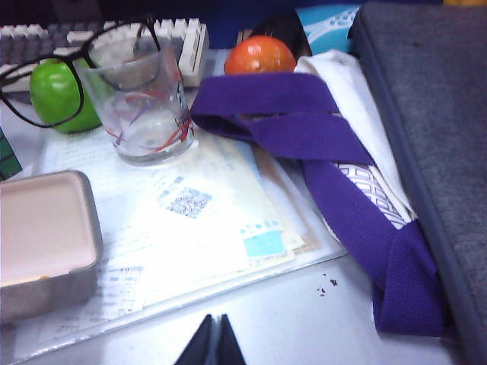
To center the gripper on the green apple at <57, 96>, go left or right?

left

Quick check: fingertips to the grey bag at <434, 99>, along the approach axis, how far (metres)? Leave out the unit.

0.188

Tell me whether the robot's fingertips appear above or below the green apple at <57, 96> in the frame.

below

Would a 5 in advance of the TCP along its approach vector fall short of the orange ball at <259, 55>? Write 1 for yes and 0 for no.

1

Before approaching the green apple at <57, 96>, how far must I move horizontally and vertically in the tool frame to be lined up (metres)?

left 0.181 and down 0.024

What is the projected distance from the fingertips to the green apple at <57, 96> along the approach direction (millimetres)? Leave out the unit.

265

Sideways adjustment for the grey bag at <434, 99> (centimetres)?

right 14.1

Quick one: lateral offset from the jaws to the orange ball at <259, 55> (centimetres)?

right 1.5

